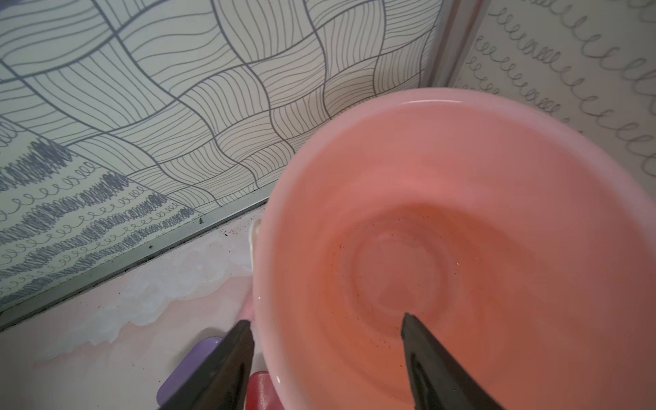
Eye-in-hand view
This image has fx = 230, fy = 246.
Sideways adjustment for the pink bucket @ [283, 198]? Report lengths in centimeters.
My estimate is 2.9 cm to the left.

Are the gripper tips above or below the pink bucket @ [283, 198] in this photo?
The gripper tips appear below the pink bucket @ [283, 198] in the photo.

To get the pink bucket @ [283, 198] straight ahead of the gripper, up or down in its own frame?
It's up in the gripper's frame.

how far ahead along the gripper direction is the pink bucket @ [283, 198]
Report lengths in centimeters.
That'd be 7.4 cm.

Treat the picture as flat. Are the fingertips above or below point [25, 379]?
The fingertips appear above point [25, 379] in the picture.

